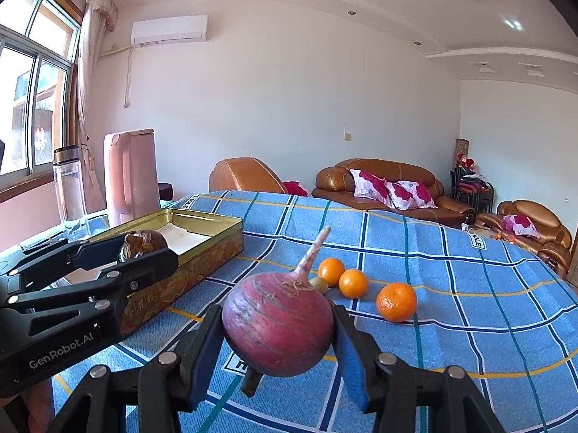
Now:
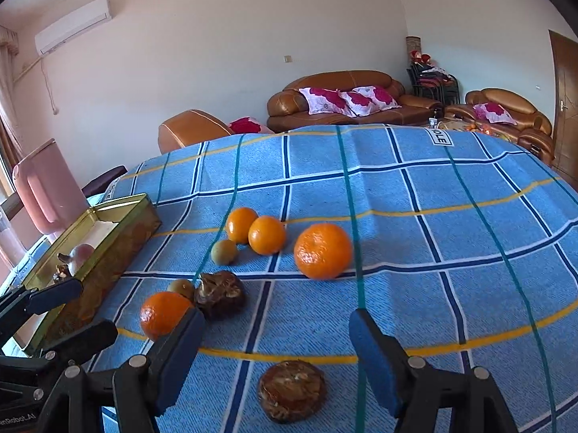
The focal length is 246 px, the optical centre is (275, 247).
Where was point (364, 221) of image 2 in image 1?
[418, 291]
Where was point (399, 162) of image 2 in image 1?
[445, 255]
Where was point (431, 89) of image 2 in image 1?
[468, 194]
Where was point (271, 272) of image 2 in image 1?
[354, 310]
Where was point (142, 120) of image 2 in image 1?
[201, 149]
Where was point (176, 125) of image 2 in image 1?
[237, 166]
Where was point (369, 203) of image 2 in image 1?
[422, 280]
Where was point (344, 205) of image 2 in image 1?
[403, 278]
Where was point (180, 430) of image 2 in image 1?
[281, 410]
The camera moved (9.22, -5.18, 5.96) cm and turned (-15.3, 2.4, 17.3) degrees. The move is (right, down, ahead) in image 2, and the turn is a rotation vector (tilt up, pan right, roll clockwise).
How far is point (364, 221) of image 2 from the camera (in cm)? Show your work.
Same point in image 1: (418, 291)
Lens distortion: too large to triangulate
Depth by eye: about 24.5 cm
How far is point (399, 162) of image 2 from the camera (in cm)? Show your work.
Same point in image 1: (445, 255)
Lens distortion: too large to triangulate
Depth by eye: about 28.1 cm
